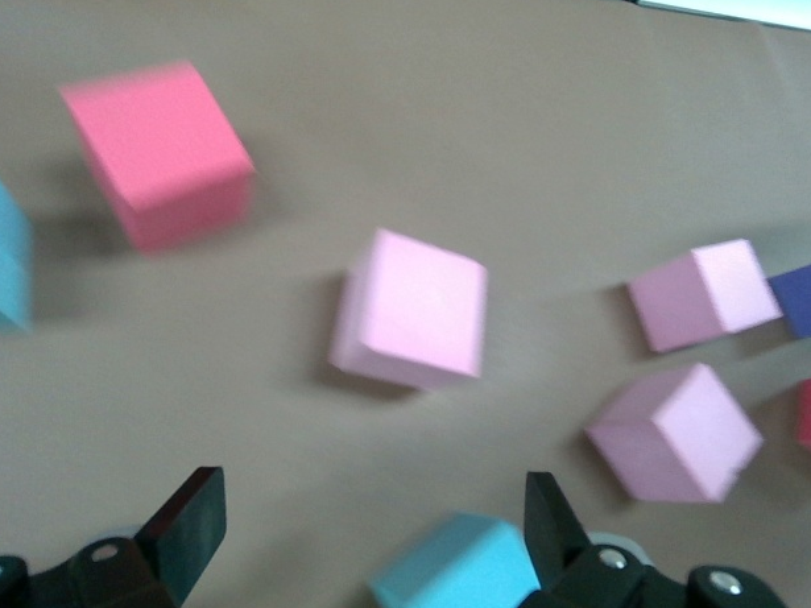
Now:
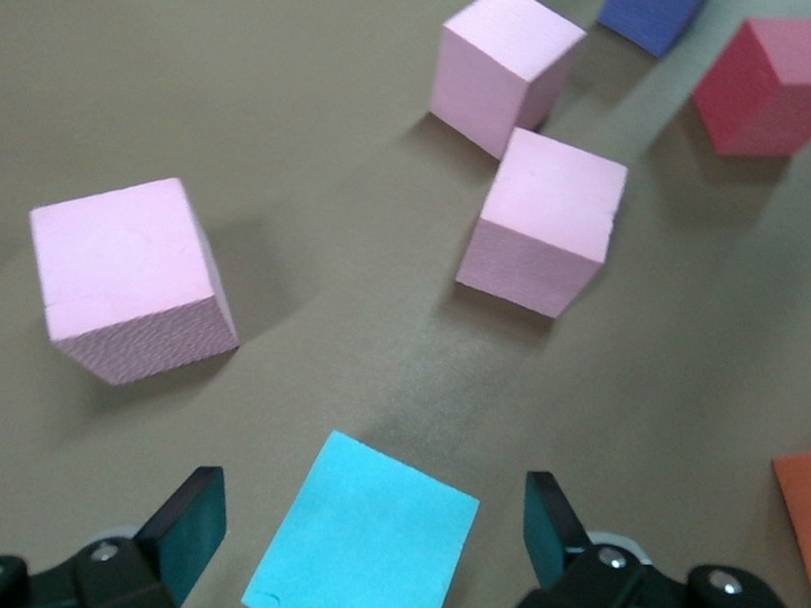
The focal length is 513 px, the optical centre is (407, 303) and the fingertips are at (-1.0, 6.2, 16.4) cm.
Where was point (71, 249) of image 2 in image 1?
[401, 282]
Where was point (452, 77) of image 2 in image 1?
[667, 280]
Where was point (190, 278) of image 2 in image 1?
[461, 352]
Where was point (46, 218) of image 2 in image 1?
[395, 247]
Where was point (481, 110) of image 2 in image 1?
[671, 316]
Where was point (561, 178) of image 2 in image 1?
[713, 422]
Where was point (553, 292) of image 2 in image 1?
[656, 488]
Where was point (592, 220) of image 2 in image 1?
[718, 466]
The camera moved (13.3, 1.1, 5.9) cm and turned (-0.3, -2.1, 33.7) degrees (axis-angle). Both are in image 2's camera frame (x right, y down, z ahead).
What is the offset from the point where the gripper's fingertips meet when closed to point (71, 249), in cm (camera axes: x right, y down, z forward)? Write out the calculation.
In image 1: (401, 282)
Lens distortion: small
Corrected for the turn = (401, 282) rotated by (0.3, 2.1, -33.7) degrees = (407, 281)
Shift in x = 407 - 71 = 336 px
Pixels from centre = 407 - 407 = 0 px
Depth = (focal length × move right - pixels from centre × move ahead) / shift = (513 × 13.3 - 0 × 5.9) / 336 = (6822.9 - 0) / 336 = 6822.9 / 336 = 20.3 cm
Right of the camera = (x - centre x) × depth / focal length = (71 - 407) × 20.3 / 513 = -13.3 cm
Down from the camera = (y - centre y) × depth / focal length = (249 - 303) × 20.3 / 513 = -2.1 cm
Offset = (right, down, depth) - fingertips = (-13.3, -2.1, 20.3) - (-1.0, 6.2, 16.4) = (-12.3, -8.3, 3.9) cm
If I closed now, would that point be between the fingertips? no
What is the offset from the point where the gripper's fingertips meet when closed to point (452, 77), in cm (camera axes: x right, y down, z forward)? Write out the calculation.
In image 1: (667, 280)
Lens distortion: small
Corrected for the turn = (667, 280) rotated by (0.3, 2.1, -33.7) degrees = (632, 128)
Shift in x = 632 - 452 = 180 px
Pixels from centre = 632 - 407 = 225 px
Depth = (focal length × move right - pixels from centre × move ahead) / shift = (513 × 13.3 - 225 × 5.9) / 180 = (6822.9 - 1327.5) / 180 = 5495.4 / 180 = 30.5 cm
Right of the camera ≈ 2.7 cm
Down from the camera ≈ -13.6 cm
Offset = (right, down, depth) - fingertips = (2.7, -13.6, 30.5) - (-1.0, 6.2, 16.4) = (3.7, -19.8, 14.1) cm
If I closed now, would that point be between the fingertips? no
